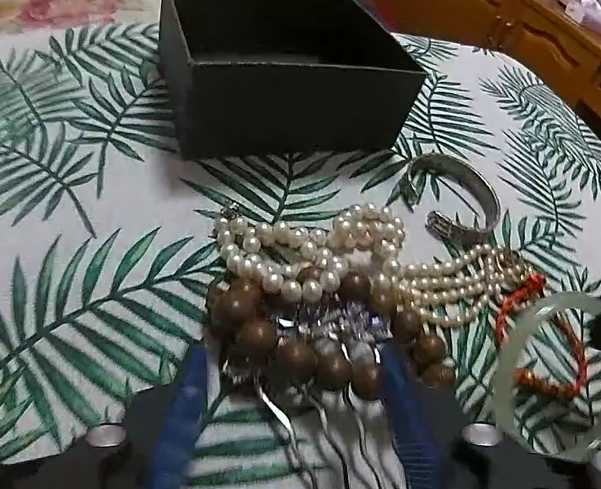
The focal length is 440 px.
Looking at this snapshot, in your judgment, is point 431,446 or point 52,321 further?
point 52,321

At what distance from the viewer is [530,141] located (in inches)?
12.81

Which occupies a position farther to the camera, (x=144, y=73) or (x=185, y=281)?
(x=144, y=73)

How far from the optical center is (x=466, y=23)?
1.424 metres

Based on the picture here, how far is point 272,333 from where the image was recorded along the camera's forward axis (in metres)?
0.143

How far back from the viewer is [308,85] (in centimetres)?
20.0

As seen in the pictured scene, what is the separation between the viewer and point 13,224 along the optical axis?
16.7 cm

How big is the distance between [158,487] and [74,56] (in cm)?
28.1

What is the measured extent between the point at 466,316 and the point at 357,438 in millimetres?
79

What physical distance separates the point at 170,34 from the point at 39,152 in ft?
0.312

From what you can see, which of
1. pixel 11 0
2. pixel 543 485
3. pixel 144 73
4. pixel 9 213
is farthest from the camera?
pixel 11 0

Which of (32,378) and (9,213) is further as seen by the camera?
(9,213)

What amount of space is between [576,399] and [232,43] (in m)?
0.305

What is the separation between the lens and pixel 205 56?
0.917ft

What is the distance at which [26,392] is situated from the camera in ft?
0.418

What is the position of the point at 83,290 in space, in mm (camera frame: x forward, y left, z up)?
(159, 85, -18)

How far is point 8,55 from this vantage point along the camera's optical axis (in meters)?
0.239

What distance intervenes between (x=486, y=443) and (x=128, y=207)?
0.171 meters

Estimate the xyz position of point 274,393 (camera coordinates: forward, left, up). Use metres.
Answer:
(0.150, 0.009, -0.053)

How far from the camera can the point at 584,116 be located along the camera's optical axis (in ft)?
3.790

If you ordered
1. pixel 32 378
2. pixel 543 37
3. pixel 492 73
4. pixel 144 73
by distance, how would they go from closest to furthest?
pixel 32 378, pixel 144 73, pixel 492 73, pixel 543 37

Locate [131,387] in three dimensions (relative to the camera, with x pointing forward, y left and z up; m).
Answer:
(0.141, 0.059, -0.050)

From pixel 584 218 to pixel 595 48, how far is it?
1.135 metres
